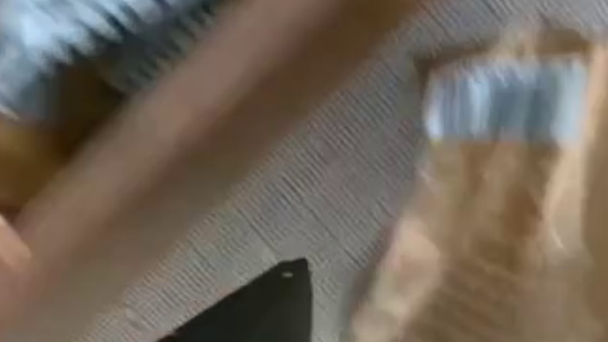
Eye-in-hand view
Pixel (12, 254) is how far from the camera? Use a full sentence.
Answer: Looking through the camera, pixel (12, 254) is about 84 millimeters away.
Tell me the distance from the viewpoint to pixel (291, 150). Use a full sentence.
Answer: Pixel (291, 150) appears at a camera distance of 125 millimeters.
Looking at this photo, would you say pixel (297, 246) is nearer to the camera than pixel (135, 142)? (yes/no)
Answer: No
how far away is pixel (333, 125) from the camera in this shot
Use a full sentence.
Answer: From the lens, pixel (333, 125) is about 122 millimeters away.
